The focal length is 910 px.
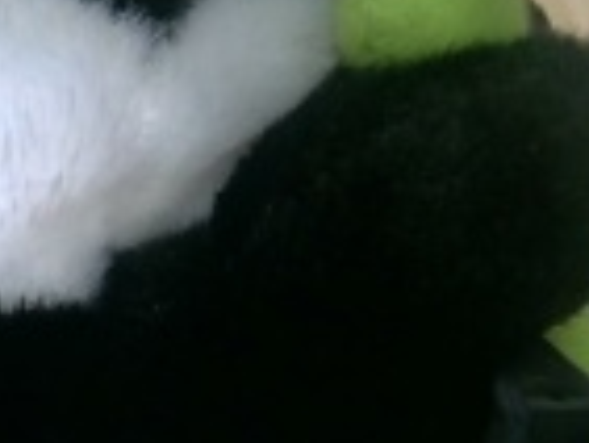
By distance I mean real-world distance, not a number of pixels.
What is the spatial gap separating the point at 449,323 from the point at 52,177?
0.035 metres

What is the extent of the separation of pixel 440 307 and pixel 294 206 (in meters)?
0.015

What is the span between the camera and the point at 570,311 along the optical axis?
0.275 ft

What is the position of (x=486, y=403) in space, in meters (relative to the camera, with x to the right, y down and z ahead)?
(0.015, 0.015, 0.083)

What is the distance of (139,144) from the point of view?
0.244 ft

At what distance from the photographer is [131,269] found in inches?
3.09

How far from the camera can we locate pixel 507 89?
7.5 cm

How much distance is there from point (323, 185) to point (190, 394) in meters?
0.022

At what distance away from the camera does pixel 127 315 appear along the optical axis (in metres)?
0.079

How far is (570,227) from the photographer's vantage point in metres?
0.079

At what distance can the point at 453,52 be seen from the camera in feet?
0.249

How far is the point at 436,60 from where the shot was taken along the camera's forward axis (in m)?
0.076

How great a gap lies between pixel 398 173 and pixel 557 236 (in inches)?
0.55

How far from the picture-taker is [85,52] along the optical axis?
0.236 feet

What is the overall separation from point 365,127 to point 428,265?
12mm

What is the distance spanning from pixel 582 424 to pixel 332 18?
0.037 m

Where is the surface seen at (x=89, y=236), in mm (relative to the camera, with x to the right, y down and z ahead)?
(-17, 1, 77)

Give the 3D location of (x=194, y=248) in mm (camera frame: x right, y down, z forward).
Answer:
(-9, 2, 79)
